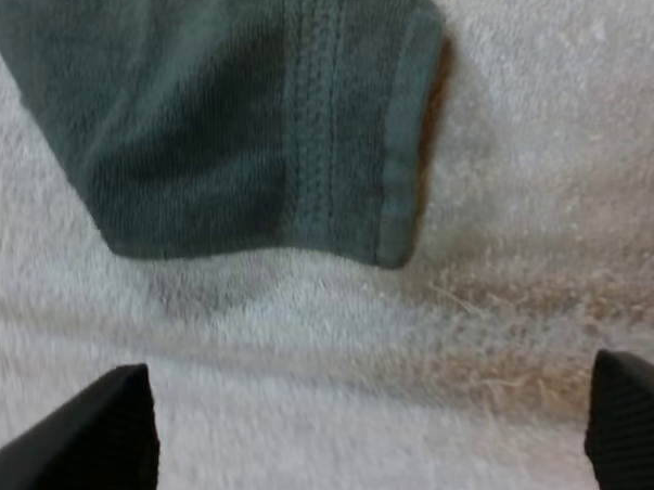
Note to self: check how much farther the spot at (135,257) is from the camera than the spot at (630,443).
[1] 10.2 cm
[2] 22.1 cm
2
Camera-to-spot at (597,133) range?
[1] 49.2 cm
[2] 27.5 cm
2
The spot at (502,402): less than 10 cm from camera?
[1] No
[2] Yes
1
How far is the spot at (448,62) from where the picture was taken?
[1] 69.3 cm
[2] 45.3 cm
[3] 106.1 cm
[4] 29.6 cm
4
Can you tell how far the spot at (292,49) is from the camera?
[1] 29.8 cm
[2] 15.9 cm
1
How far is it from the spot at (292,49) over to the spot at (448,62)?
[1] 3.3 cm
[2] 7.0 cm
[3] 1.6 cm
2
